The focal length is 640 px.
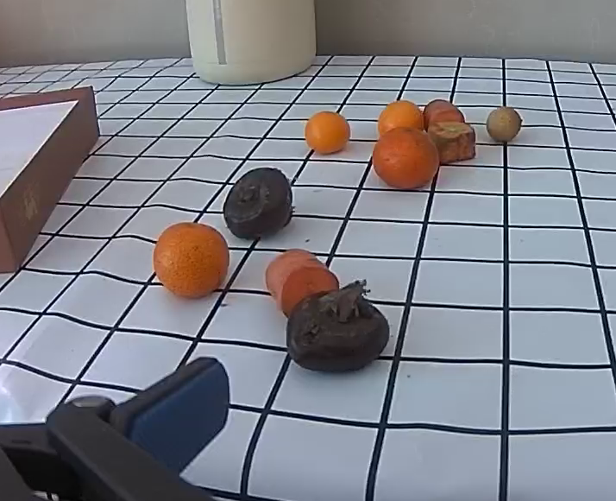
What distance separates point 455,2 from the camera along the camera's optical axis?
2.174 ft

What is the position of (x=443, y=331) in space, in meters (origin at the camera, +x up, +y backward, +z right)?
(-0.037, -0.290, 0.061)

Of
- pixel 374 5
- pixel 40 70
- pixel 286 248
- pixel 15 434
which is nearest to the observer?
pixel 15 434

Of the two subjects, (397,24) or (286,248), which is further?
(397,24)

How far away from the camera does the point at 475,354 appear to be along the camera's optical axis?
27.3 cm

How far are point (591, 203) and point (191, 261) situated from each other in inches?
9.59

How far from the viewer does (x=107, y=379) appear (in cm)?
28.5

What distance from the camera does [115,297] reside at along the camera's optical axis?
0.341 metres

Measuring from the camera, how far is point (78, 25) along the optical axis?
80.9cm

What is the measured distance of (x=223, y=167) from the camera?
472mm

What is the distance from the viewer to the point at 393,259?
1.139 ft

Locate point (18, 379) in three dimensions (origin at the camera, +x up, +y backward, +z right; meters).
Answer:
(-0.062, -0.287, -0.143)

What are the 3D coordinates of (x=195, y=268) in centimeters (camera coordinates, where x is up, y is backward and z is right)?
(-0.9, -31.9, -5.6)

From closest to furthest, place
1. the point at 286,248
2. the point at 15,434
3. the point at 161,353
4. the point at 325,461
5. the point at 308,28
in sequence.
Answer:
the point at 15,434
the point at 325,461
the point at 161,353
the point at 286,248
the point at 308,28

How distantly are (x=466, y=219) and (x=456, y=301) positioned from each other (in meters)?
0.082

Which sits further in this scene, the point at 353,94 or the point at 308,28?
the point at 308,28

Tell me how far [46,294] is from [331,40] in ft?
1.625

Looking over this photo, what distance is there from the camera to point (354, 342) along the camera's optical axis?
267 mm

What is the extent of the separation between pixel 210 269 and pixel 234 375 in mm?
63

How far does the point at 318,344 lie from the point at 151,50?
0.642m

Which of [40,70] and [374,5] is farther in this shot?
[40,70]

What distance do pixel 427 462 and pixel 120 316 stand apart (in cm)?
17.7

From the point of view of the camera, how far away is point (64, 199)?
45.1 centimetres
